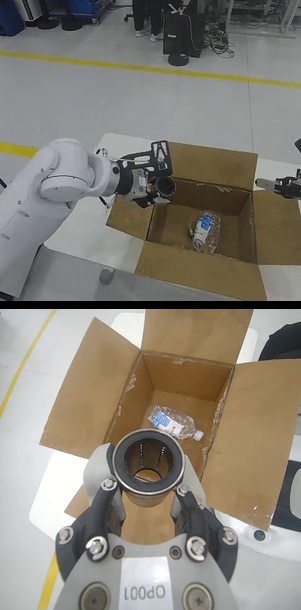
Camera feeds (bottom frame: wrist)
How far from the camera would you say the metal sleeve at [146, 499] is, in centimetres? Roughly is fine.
9 centimetres.
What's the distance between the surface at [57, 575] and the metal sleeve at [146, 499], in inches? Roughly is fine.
64 inches.
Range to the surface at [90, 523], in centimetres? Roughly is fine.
7 centimetres.
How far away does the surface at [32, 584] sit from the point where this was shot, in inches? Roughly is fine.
45 inches.
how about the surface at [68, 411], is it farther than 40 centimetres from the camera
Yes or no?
No.
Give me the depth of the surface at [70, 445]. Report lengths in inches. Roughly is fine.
11 inches.
